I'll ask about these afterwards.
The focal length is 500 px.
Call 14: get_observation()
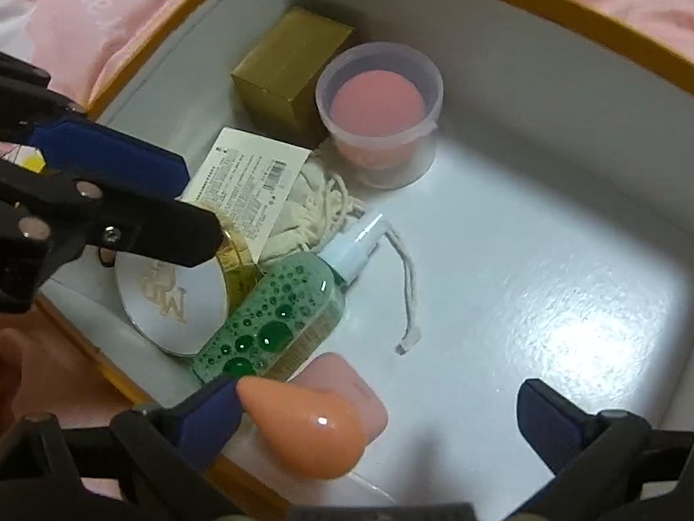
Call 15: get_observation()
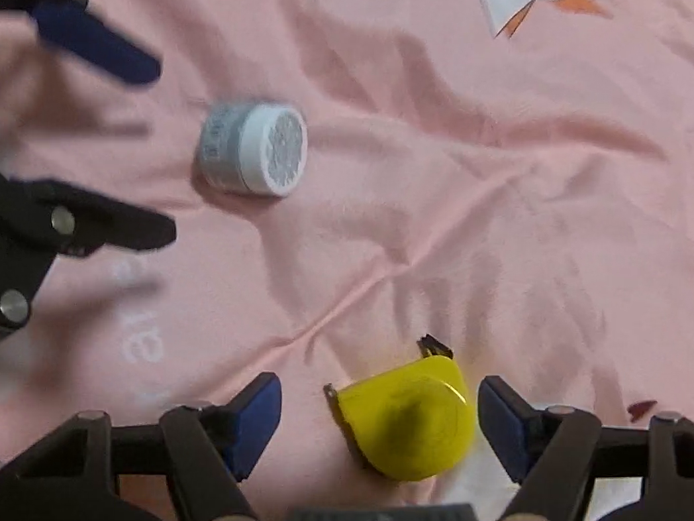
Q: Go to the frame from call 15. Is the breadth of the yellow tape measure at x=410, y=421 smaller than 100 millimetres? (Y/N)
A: Y.
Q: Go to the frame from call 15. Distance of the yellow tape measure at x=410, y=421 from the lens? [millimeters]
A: The estimated depth of the yellow tape measure at x=410, y=421 from the camera is 193 millimetres.
